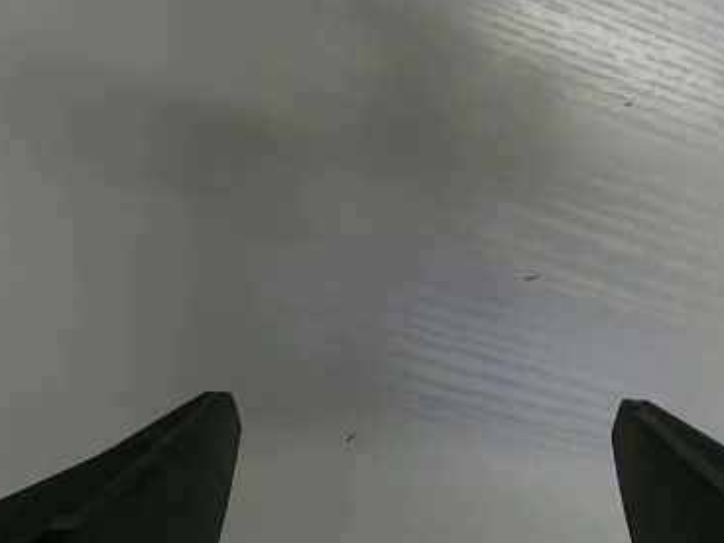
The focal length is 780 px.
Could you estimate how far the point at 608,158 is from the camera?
0.597ft

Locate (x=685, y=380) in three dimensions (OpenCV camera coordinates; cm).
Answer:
(8.7, 2.9, 20.0)

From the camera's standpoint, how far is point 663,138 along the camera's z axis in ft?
0.59

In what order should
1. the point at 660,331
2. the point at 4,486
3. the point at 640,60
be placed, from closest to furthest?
1. the point at 640,60
2. the point at 660,331
3. the point at 4,486

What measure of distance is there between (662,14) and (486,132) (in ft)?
0.15

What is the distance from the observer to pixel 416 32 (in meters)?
0.18

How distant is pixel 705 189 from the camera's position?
0.599 feet

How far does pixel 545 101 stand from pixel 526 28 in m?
0.02

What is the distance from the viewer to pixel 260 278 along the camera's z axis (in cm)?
20.0

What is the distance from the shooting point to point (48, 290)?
0.674ft

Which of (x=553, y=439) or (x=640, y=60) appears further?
(x=553, y=439)

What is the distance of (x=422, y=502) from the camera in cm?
22.0

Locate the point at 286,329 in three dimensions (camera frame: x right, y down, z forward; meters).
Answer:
(-0.019, 0.015, 0.204)

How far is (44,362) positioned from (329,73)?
0.11m

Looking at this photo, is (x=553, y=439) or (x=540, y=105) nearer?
(x=540, y=105)

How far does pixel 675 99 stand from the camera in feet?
0.58

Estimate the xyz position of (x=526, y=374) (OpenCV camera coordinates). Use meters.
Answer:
(0.044, 0.028, 0.204)

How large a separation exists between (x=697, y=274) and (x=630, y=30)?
0.06m

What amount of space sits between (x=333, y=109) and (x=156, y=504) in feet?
0.34

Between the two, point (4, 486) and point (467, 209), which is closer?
point (467, 209)

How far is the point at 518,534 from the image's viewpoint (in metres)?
0.22

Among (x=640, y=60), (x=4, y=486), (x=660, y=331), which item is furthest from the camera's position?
(x=4, y=486)

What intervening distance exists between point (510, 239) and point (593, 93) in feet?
0.13
